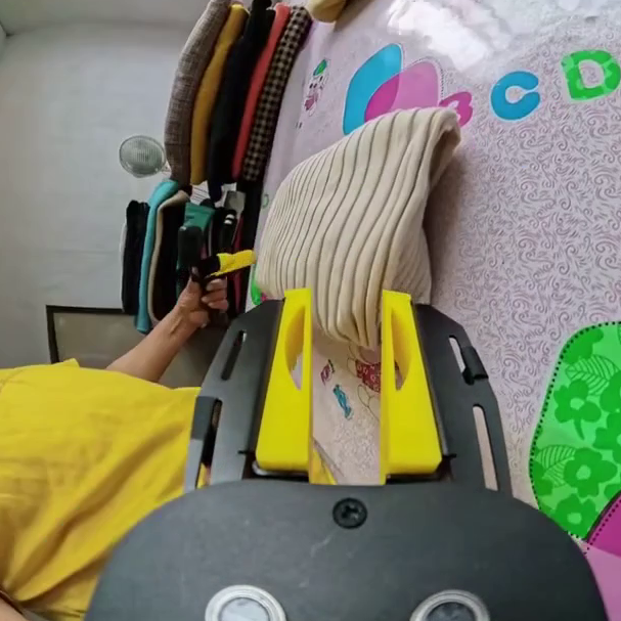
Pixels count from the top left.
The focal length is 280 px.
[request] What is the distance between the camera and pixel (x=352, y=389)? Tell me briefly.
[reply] 14.8 inches, roughly.
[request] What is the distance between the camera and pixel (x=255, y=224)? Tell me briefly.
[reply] 38.2 inches, roughly.
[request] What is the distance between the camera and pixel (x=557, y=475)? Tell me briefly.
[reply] 5.2 inches, roughly.
